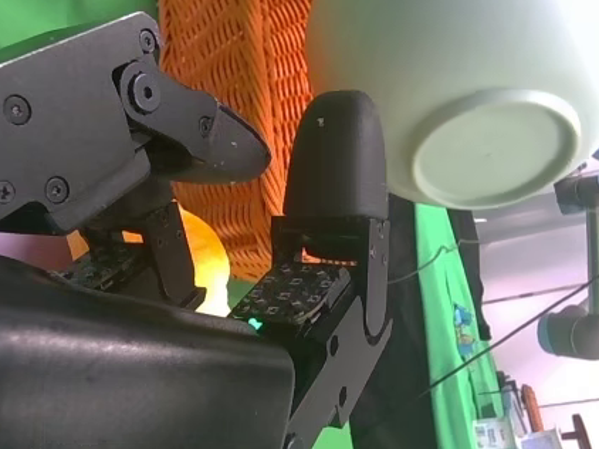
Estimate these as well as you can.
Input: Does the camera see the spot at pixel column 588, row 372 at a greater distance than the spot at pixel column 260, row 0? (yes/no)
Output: Yes
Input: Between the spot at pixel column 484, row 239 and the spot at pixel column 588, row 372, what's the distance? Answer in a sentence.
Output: As the crow flies, the spot at pixel column 484, row 239 to the spot at pixel column 588, row 372 is 60.4 centimetres.
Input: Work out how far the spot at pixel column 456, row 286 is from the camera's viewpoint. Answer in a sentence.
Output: The spot at pixel column 456, row 286 sits 100.7 centimetres from the camera.
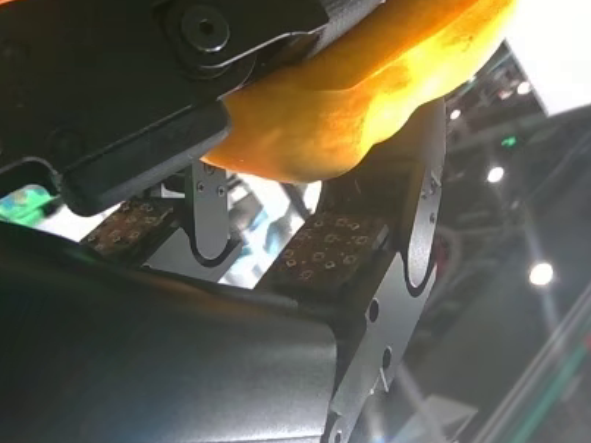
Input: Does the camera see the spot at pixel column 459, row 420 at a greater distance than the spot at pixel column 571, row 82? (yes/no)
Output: Yes
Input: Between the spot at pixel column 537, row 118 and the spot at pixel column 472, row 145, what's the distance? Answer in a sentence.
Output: As the crow flies, the spot at pixel column 537, row 118 to the spot at pixel column 472, row 145 is 70.7 centimetres.
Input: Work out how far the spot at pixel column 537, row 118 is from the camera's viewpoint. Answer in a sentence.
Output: The spot at pixel column 537, row 118 sits 536.5 centimetres from the camera.
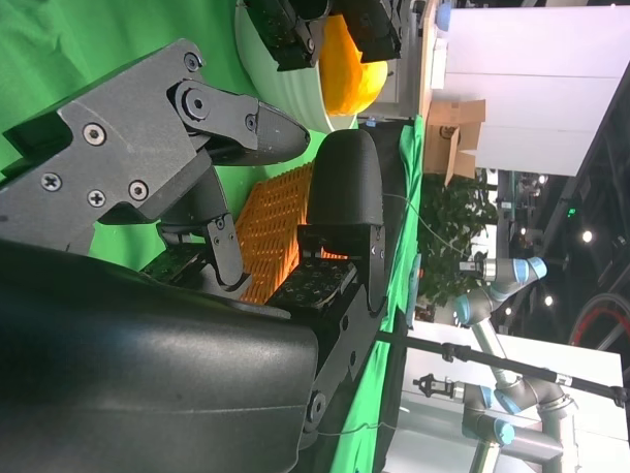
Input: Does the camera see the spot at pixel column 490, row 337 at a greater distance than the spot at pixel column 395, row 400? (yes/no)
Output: Yes
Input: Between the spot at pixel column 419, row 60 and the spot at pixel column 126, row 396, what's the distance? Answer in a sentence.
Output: As the crow flies, the spot at pixel column 419, row 60 to the spot at pixel column 126, row 396 is 218.7 centimetres.
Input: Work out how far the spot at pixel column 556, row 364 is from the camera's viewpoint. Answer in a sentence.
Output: The spot at pixel column 556, row 364 sits 180.7 centimetres from the camera.
